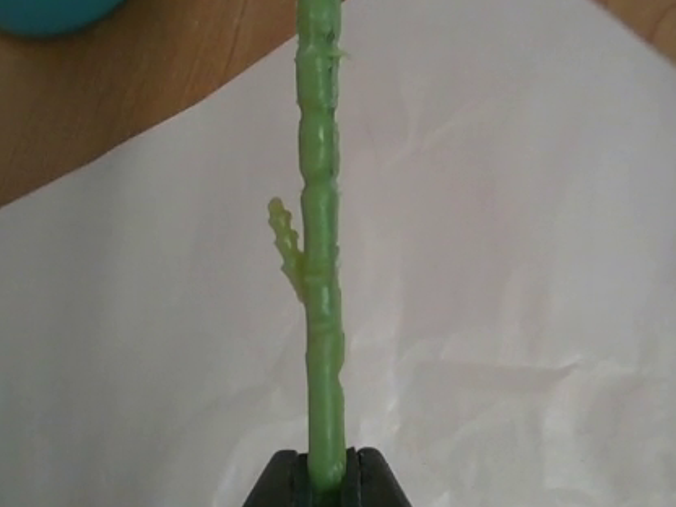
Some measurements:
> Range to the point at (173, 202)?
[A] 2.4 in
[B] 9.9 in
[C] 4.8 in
B
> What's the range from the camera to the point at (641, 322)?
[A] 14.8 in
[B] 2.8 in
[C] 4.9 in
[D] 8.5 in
D
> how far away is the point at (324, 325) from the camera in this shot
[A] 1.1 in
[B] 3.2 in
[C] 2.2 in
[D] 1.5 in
B
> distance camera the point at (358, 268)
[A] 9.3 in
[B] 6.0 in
A
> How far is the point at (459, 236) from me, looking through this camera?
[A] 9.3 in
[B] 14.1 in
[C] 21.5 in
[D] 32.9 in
A
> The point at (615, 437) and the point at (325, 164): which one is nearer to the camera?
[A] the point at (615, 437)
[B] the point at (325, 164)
B
